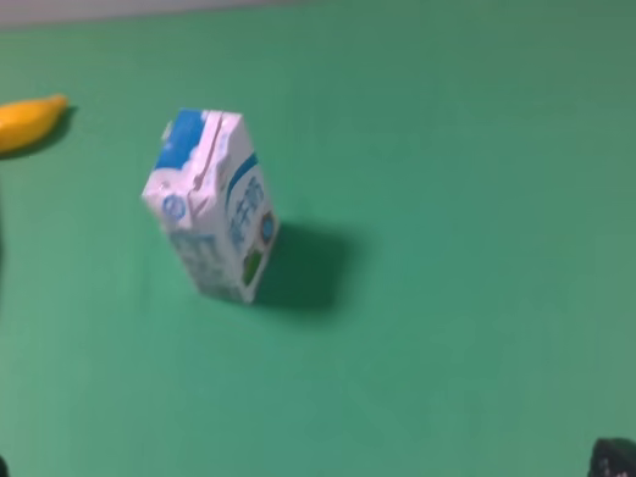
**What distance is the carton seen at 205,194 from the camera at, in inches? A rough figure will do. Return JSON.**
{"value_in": 16}

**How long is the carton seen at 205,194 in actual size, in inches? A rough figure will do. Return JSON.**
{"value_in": 5}

